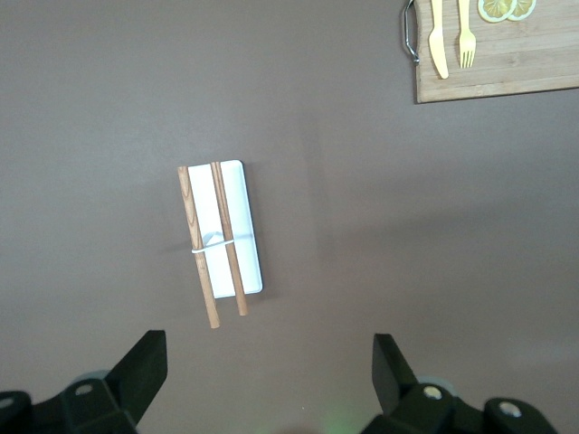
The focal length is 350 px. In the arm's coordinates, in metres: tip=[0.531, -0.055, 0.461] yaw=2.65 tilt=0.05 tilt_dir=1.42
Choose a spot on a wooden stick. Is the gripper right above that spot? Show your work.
Wooden stick: pixel (184, 171)
Where the gripper would land: (282, 221)
Error right in the picture ~ -0.131 m
Error up in the picture ~ 0.091 m
Picture right, in the arm's axes = (cos(yaw), sin(yaw)) = (cos(2.65), sin(2.65)) = (-0.882, 0.472)
Picture up, in the arm's axes = (-sin(yaw), cos(yaw)) = (-0.472, -0.882)
Move = error right * picture right + error up * picture up = -0.131 * (-0.882, 0.472) + 0.091 * (-0.472, -0.882) = (0.073, -0.142) m
Target = tip + move = (0.531, -0.055) + (0.073, -0.142) = (0.604, -0.197) m
Distance to move = sqrt(0.073**2 + (-0.142)**2) = 0.160 m
Lined up (within 0.02 m)? 0.160 >= 0.02, so no
